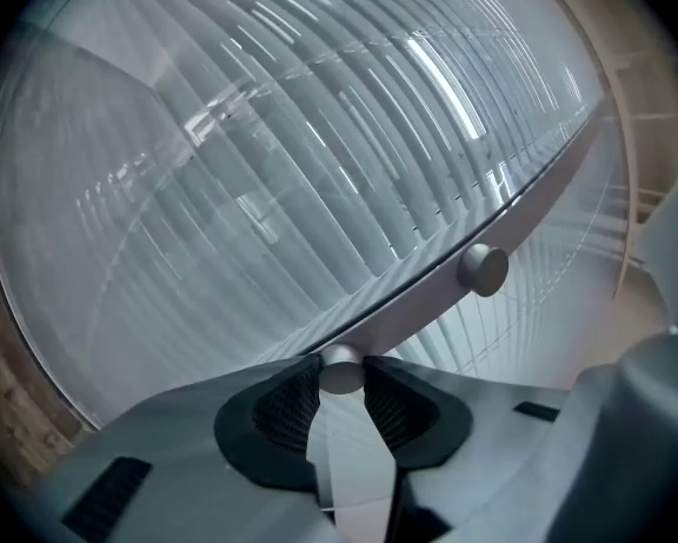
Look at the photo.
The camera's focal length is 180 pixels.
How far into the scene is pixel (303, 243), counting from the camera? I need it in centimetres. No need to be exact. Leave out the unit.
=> 11
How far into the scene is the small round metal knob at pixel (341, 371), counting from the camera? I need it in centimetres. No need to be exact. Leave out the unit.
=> 9
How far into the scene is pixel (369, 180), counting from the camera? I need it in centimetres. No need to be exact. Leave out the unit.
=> 10
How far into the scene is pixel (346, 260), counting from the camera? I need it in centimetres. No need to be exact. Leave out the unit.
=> 11
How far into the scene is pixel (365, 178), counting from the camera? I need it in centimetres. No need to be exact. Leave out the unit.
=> 10
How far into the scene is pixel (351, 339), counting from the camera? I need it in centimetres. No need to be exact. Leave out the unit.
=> 10
